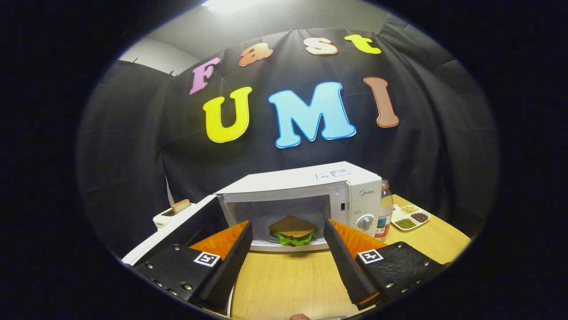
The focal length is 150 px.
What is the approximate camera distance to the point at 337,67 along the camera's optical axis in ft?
1.747

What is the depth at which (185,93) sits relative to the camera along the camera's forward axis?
695 millimetres

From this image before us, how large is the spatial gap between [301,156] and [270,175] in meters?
0.207

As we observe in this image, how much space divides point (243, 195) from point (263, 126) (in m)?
0.441

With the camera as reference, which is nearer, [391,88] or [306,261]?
[306,261]

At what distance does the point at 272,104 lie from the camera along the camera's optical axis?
2.009 ft

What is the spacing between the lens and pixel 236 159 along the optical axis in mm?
666

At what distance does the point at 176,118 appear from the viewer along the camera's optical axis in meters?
0.703

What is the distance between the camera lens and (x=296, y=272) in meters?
0.254

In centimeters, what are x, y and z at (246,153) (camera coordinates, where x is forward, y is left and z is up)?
(65.5, 19.2, 6.5)

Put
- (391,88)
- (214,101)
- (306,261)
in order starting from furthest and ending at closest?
1. (214,101)
2. (391,88)
3. (306,261)

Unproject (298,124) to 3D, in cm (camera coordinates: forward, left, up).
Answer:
(59.5, -4.7, 20.1)

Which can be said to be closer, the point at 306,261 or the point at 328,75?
the point at 306,261

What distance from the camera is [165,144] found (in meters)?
0.717

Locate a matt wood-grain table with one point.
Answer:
[284, 280]

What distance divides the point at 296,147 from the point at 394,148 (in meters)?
0.460

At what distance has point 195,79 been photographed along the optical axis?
0.684 m

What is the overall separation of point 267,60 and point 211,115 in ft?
1.587
